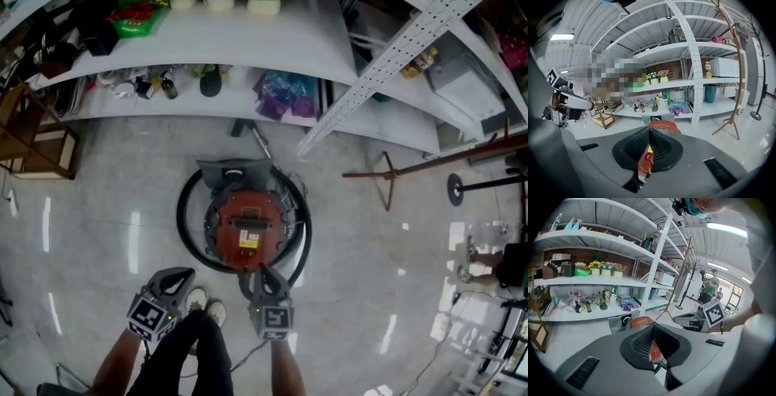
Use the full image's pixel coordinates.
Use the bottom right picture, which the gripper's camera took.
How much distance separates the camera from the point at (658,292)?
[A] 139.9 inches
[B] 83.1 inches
B
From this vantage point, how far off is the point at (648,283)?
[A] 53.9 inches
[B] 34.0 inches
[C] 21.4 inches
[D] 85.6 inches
B
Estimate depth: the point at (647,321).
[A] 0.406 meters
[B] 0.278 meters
A
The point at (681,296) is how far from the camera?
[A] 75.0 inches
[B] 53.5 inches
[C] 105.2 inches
C
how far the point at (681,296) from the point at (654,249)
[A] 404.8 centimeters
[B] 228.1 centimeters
B
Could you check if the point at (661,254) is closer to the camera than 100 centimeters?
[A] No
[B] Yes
A
